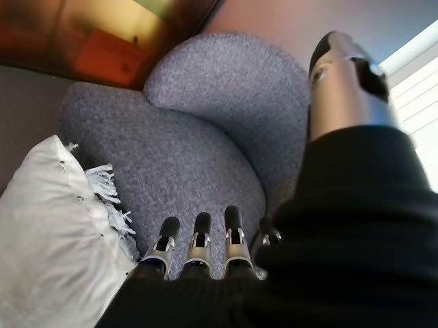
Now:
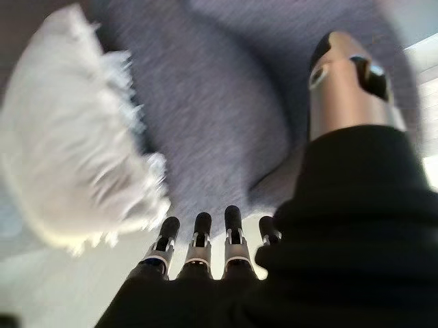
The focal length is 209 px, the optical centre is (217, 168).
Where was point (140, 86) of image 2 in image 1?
[126, 193]
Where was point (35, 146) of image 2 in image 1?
[26, 291]
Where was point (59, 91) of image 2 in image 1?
[47, 225]
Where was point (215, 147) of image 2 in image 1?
hidden
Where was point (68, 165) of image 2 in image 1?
[67, 305]
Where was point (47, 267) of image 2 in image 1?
out of view
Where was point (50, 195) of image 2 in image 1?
out of view
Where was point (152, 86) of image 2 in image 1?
[139, 190]
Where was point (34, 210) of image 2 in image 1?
out of view
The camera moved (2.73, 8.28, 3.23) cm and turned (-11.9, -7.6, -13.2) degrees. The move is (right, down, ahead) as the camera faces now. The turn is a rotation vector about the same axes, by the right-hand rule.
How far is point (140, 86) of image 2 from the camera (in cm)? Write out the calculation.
In image 1: (126, 193)
Lens distortion: small
Without the rotation = (126, 193) rotated by (11.9, 7.6, 13.2) degrees = (159, 132)
Disparity in y = 132 - 86 = 46 px
Pixels from centre = 132 - 168 = -36 px
Depth = (focal length * move down - pixels from centre * move ahead) / disparity = (209 * 8.28 - (-36) * 3.23) / 46 = (1730.52 - (-116.28)) / 46 = 1846.8 / 46 = 40.1 cm
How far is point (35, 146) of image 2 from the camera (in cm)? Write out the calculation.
In image 1: (26, 291)
Lens distortion: small
Without the rotation = (26, 291) rotated by (11.9, 7.6, 13.2) degrees = (68, 195)
Disparity in y = 195 - 146 = 49 px
Pixels from centre = 195 - 168 = 27 px
Depth = (focal length * move down - pixels from centre * move ahead) / disparity = (209 * 8.28 - 27 * 3.23) / 49 = (1730.52 - 87.21) / 49 = 1643.31 / 49 = 33.5 cm
